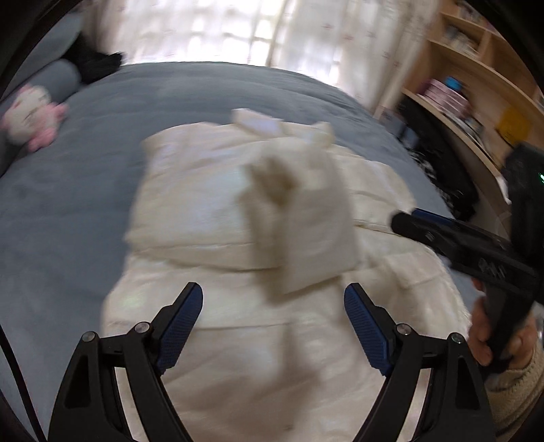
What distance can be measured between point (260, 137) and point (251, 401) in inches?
15.58

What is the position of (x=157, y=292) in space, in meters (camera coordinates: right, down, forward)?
(-0.109, 0.059, 0.174)

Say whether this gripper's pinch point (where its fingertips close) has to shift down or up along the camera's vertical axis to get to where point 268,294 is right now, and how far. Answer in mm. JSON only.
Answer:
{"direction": "down", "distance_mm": 31}

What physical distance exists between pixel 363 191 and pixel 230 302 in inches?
11.10

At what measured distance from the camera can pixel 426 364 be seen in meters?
0.053

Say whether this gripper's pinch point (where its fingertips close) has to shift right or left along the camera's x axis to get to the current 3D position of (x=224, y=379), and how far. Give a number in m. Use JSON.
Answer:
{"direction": "left", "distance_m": 0.039}

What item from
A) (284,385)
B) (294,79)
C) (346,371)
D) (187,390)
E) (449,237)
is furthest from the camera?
(294,79)

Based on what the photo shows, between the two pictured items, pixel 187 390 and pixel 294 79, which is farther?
pixel 294 79

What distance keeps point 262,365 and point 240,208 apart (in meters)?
0.160

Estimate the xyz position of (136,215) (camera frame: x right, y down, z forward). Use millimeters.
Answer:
(-160, -19, 212)

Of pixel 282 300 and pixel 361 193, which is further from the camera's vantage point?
pixel 361 193

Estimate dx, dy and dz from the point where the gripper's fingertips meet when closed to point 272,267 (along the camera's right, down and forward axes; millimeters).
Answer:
(2, 5, 96)

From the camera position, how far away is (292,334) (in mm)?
188

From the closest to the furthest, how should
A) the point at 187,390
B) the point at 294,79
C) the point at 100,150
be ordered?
the point at 187,390 < the point at 100,150 < the point at 294,79

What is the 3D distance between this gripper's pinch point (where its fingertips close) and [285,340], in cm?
8.8

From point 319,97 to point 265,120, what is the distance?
586 millimetres

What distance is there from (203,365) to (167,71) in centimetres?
101.4

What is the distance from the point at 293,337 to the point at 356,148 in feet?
1.886

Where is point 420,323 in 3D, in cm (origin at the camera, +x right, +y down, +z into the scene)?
(22.5, 13.8, 23.3)

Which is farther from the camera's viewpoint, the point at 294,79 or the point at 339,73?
the point at 339,73

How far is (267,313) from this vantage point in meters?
0.196

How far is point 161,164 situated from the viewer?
243mm

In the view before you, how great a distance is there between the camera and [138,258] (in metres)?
0.189

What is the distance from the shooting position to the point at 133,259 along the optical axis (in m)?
0.186

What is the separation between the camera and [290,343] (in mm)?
180

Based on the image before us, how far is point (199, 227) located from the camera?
0.689ft

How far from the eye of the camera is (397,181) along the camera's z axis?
39.3 cm
